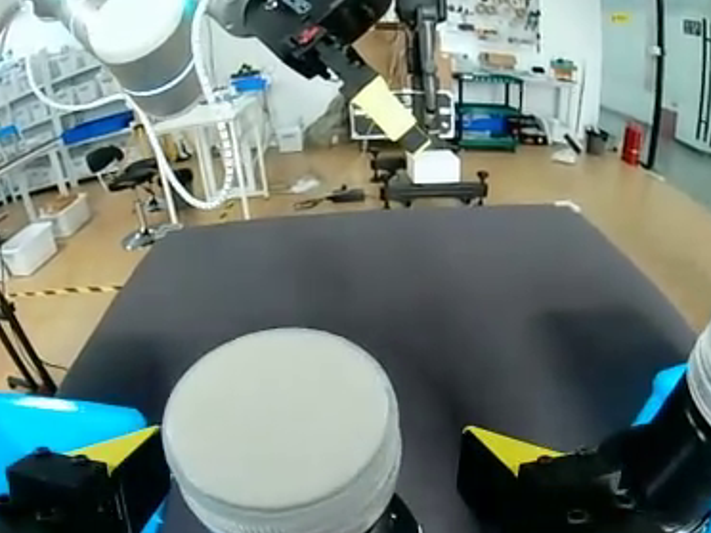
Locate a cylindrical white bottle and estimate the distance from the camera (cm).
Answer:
(281, 440), 7.2 cm

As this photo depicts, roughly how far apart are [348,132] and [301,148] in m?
0.491

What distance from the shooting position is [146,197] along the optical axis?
9.105ft

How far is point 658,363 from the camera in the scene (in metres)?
0.308

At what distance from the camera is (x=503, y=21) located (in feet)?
11.764

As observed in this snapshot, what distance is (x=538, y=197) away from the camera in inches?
105.18

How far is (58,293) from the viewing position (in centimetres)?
184.8

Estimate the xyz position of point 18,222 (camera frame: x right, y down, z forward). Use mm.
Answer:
(-3217, -496, 2875)

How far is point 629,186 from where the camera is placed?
2.914 metres

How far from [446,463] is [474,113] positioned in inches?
152.68

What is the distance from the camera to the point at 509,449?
89 millimetres

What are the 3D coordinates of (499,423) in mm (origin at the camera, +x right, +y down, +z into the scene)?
(111, 117, 277)

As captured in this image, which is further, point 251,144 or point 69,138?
point 69,138

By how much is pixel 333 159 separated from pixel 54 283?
242.2 cm

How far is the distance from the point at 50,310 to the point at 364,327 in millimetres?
2110

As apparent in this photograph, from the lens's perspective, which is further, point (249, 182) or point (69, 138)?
point (69, 138)

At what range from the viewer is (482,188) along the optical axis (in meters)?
2.404

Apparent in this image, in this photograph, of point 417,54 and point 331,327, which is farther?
point 417,54
